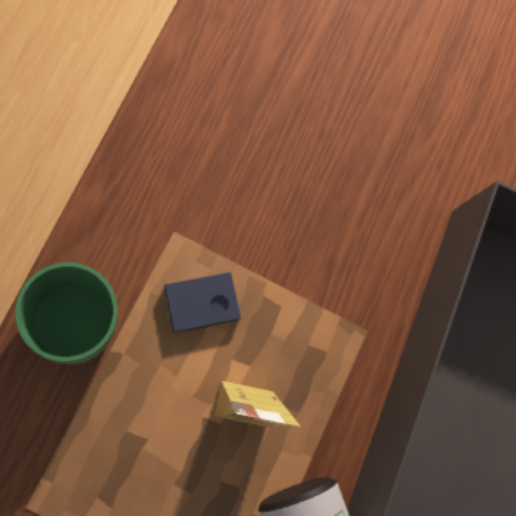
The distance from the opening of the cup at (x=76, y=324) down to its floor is 7.1 cm.
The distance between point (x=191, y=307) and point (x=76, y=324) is 10.8 cm.
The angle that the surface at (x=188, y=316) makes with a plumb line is 90°.
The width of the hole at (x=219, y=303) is 1.8 cm.
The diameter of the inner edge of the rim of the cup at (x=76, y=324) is 7.7 cm.
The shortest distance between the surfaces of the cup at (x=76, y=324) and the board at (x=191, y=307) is 5.0 cm.
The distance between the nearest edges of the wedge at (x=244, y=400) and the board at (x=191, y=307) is 5.3 cm.
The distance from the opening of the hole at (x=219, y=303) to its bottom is 0.5 cm.
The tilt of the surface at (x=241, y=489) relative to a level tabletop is 0°.
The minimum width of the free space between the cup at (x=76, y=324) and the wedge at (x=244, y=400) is 11.1 cm.
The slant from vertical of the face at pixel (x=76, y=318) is 90°.
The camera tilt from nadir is 16°.
